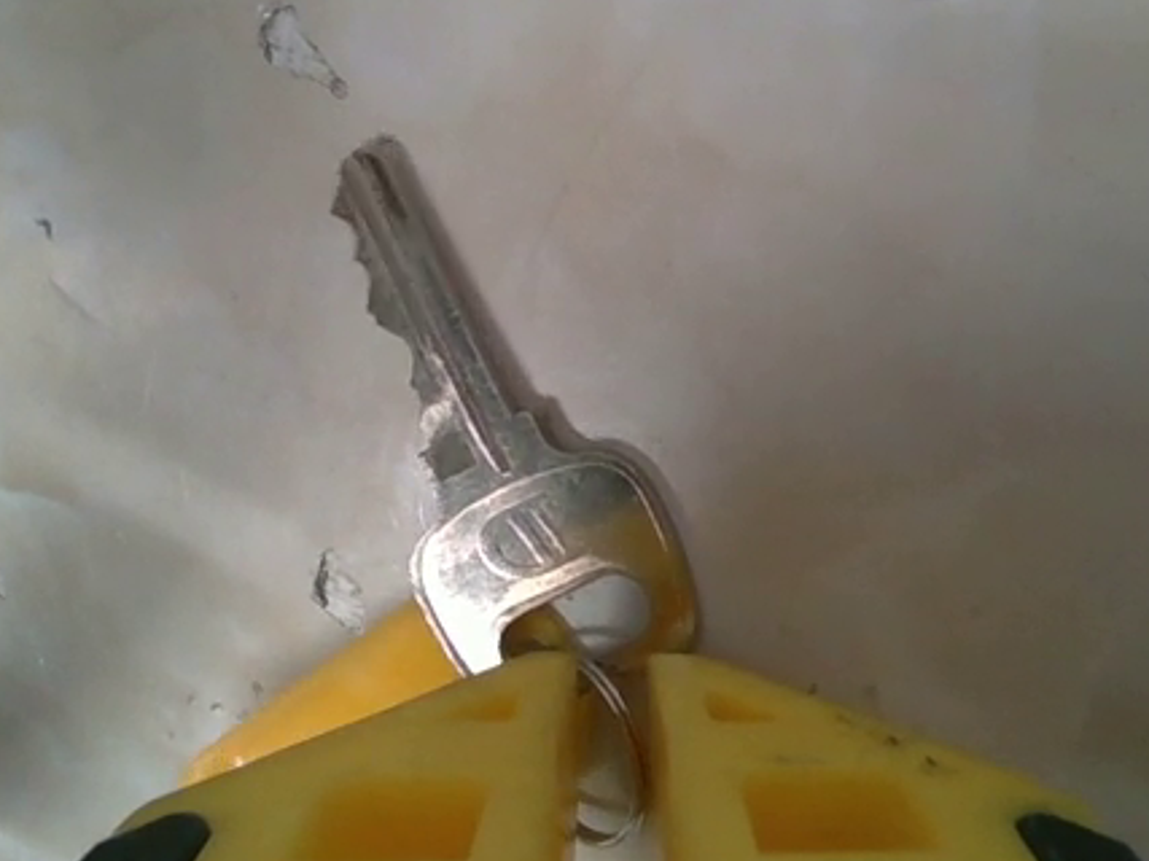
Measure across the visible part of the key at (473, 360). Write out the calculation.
Actual span ≈ 4.4 cm
Edge pixels: (396, 140), (558, 599)
Span in pixels = sqrt((558 - 396)^2 + (599 - 140)^2) = 487 px
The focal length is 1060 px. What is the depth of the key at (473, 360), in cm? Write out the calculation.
Depth = focal length * actual span / span in pixels = 1060 * 4.4 / 487 = 9.6 cm
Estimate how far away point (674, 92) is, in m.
0.086
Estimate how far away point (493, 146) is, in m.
0.094
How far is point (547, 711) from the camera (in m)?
0.078
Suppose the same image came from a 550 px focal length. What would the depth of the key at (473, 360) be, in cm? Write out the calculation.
Depth = focal length * actual span / span in pixels = 550 * 4.4 / 487 = 5.0 cm
